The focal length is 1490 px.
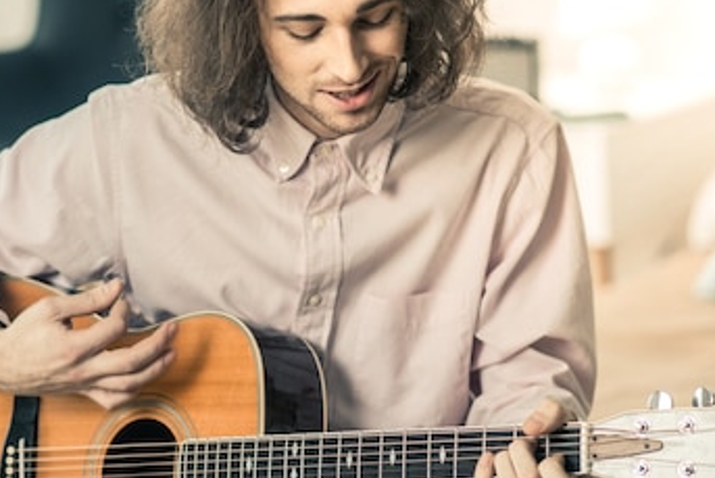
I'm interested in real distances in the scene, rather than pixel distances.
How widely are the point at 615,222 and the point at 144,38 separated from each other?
1274mm

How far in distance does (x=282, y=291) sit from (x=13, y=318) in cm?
28

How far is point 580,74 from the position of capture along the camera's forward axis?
3415 millimetres

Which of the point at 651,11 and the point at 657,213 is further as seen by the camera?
the point at 651,11

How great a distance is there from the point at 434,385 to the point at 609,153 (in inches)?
51.2

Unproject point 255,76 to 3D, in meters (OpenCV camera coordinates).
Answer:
(-0.09, -0.14, 1.32)

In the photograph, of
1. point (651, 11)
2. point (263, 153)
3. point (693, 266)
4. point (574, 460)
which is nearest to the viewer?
point (574, 460)

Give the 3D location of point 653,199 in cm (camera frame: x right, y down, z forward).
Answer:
(53, -7, 269)

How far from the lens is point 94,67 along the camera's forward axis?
3.26 metres

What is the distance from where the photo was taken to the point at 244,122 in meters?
1.31

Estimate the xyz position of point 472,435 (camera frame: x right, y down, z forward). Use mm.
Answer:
(88, 151, 1154)

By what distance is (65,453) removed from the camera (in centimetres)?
132

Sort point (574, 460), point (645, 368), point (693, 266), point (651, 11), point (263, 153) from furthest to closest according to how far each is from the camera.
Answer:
point (651, 11), point (693, 266), point (645, 368), point (263, 153), point (574, 460)

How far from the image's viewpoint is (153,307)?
1397mm

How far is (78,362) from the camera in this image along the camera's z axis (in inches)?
50.3

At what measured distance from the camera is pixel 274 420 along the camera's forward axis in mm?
1232

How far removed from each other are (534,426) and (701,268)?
4.97 feet

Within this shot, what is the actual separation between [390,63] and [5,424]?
0.49 metres

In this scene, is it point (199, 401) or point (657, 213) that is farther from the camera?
point (657, 213)

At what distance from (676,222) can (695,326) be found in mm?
500

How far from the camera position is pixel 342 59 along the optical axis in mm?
1213

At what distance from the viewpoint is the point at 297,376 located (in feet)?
4.10

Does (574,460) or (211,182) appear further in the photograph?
(211,182)
